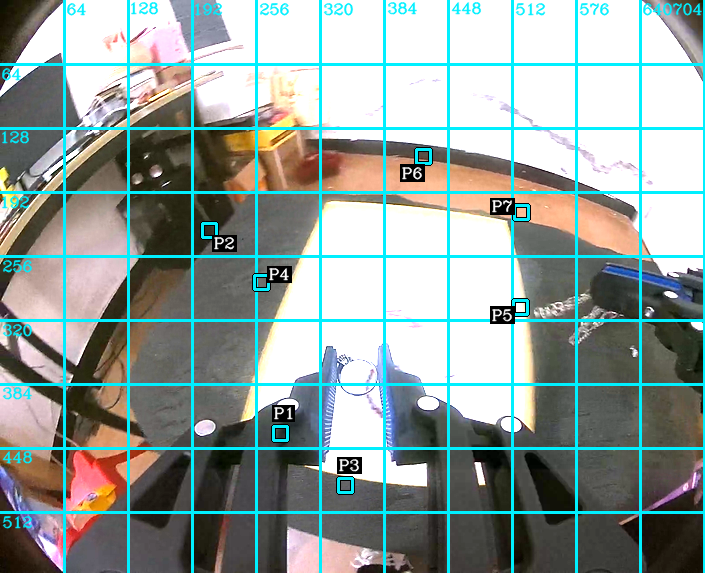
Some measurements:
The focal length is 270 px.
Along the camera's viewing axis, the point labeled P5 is 23.9 cm out.
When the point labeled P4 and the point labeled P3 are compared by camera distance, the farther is the point labeled P4.
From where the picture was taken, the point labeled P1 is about 6.6 cm away.
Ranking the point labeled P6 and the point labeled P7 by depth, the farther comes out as the point labeled P6.
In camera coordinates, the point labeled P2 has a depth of 102.9 cm.
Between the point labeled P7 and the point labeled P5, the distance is 125.2 cm.
